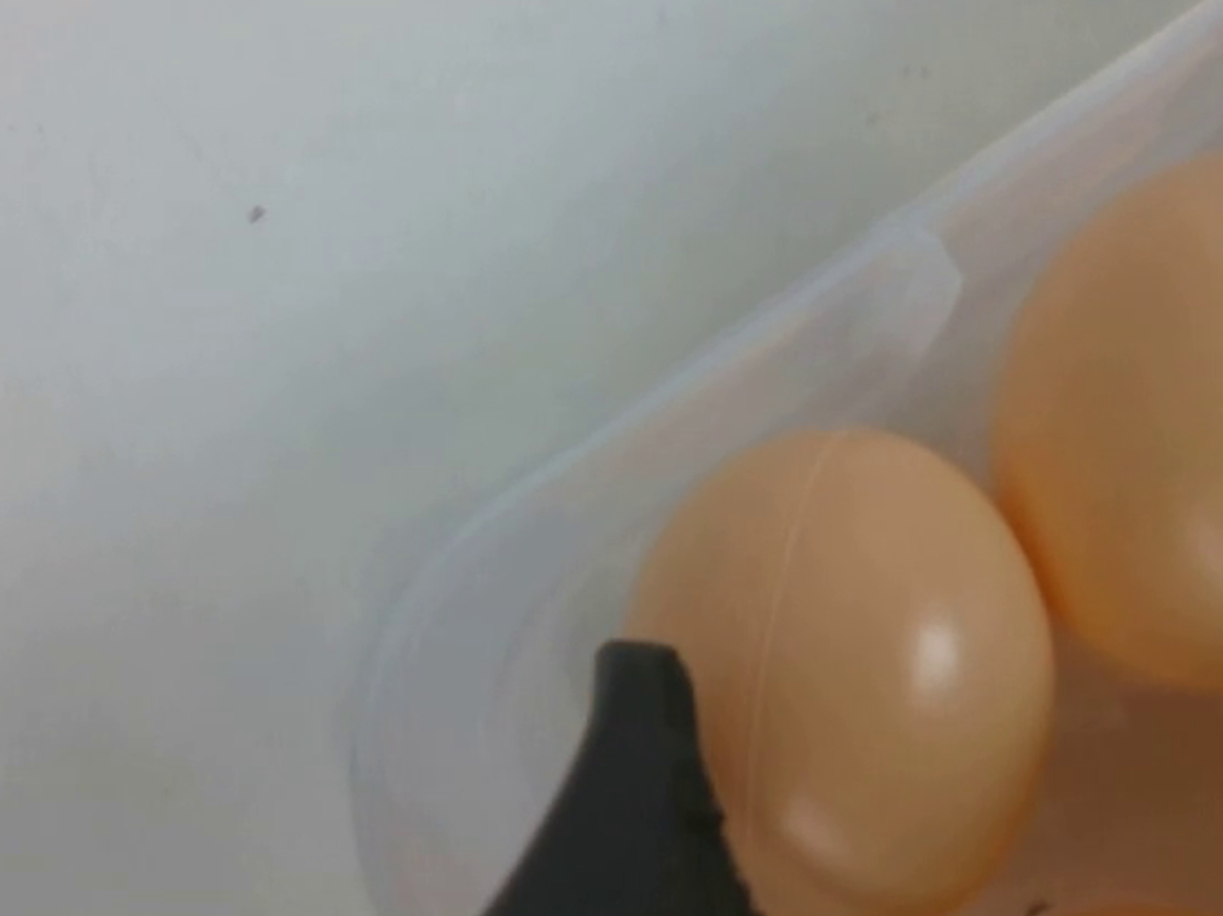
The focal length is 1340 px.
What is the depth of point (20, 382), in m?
0.210
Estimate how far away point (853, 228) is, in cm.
18.7
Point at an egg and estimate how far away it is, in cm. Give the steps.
Location: (848, 680)
Edge pixels: (752, 451), (972, 891)
Size in the image = sqrt((972 - 752)^2 + (891 - 451)^2) = 492 px
True size ≈ 4.8 cm
Depth = focal length * true size / size in the image = 1340 * 4.8 / 492 = 13.1 cm
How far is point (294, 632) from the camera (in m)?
0.195
